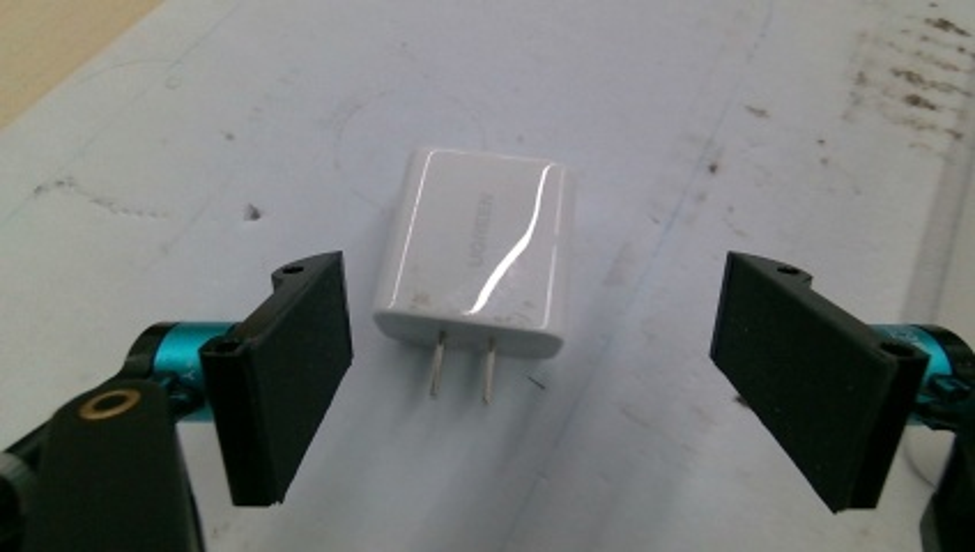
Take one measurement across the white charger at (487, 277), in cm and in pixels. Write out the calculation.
Real span ~ 4.3 cm
Endpoints: (386, 266), (566, 286)
Apparent span = sqrt((566 - 386)**2 + (286 - 266)**2) = 181 px
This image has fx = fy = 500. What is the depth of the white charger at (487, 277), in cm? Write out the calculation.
Depth = focal length * real span / apparent span = 500 * 4.3 / 181 = 11.9 cm
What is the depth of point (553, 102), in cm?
17.5
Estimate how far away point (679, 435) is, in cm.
13.1
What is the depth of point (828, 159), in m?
0.168
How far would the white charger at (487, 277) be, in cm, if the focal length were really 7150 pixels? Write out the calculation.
Depth = focal length * real span / apparent span = 7150 * 4.3 / 181 = 169.9 cm
